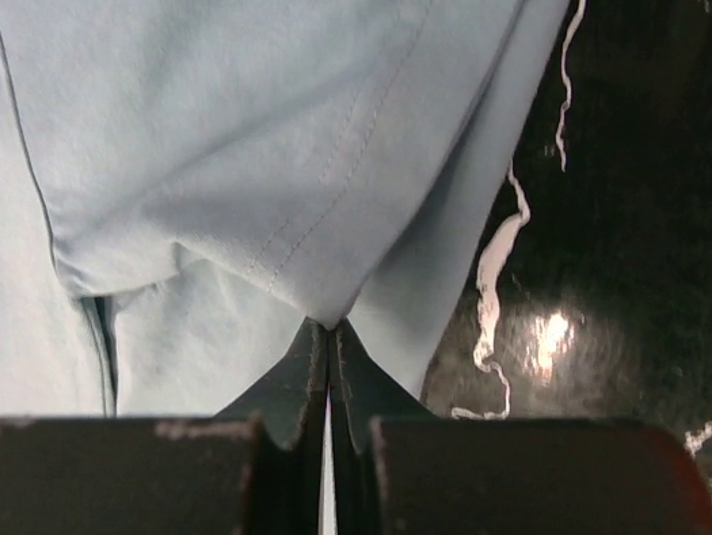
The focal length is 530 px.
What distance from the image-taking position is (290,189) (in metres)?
0.147

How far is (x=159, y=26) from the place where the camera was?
0.471 feet

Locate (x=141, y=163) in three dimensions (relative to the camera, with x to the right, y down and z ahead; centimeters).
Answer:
(-6.8, -3.3, 16.5)

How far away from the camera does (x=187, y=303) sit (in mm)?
189

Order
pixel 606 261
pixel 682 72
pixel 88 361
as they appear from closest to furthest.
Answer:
pixel 682 72
pixel 606 261
pixel 88 361

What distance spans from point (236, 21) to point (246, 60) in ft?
0.033

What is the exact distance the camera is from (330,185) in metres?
0.142

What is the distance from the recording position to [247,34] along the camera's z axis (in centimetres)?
13.7

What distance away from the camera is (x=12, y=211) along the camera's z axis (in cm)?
19.7

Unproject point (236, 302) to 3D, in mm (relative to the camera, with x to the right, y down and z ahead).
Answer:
(-41, 12, 181)

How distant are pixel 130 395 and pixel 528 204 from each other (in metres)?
0.177

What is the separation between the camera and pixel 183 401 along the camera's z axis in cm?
21.3

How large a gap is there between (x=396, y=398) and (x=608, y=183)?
7.7 centimetres

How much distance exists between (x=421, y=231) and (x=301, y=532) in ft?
0.310

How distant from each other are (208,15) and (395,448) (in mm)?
137

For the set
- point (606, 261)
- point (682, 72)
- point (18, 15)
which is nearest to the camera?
point (682, 72)

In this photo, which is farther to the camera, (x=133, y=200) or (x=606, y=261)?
(x=133, y=200)

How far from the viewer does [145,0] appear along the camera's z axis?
142mm

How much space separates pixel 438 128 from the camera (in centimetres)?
12.9

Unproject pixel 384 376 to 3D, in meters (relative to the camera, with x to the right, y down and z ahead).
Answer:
(0.005, 0.020, 0.098)

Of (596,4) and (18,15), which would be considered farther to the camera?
(18,15)

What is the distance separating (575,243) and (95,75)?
0.147m

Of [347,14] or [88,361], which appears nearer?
[347,14]
